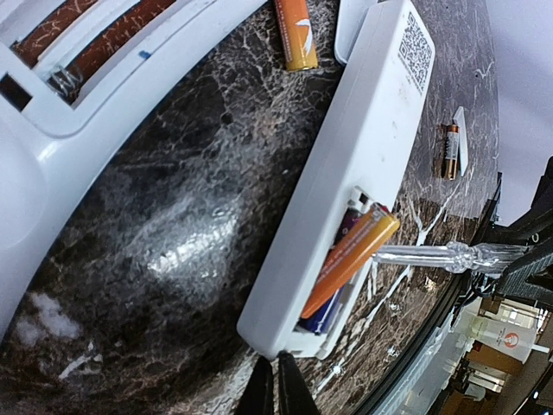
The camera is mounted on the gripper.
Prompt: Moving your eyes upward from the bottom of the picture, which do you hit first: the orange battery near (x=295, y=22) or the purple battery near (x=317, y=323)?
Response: the purple battery

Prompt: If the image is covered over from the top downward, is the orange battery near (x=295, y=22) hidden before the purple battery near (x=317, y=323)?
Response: yes

